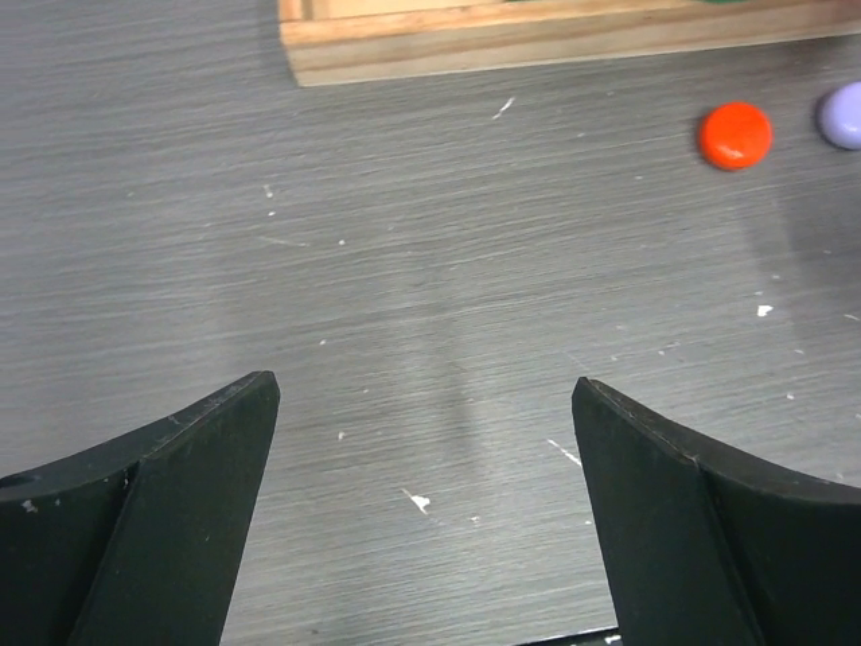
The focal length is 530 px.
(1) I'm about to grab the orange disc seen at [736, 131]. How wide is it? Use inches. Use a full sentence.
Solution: The estimated width of the orange disc seen at [736, 131] is 2.0in.
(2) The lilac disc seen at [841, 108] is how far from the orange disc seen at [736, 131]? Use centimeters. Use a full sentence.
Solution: From the orange disc seen at [736, 131] to the lilac disc seen at [841, 108] it is 8.2cm.
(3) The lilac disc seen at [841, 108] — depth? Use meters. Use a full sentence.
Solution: Relative to the camera, the lilac disc seen at [841, 108] sits at a depth of 0.379m.
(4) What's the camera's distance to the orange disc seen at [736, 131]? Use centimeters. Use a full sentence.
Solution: From the viewpoint of this photo, the orange disc seen at [736, 131] is 37.5cm away.
